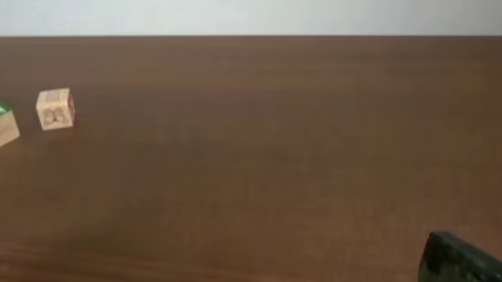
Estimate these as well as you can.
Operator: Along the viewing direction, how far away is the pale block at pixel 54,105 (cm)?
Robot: Roughly 43.4 centimetres.
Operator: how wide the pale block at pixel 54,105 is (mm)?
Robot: Roughly 34 millimetres.
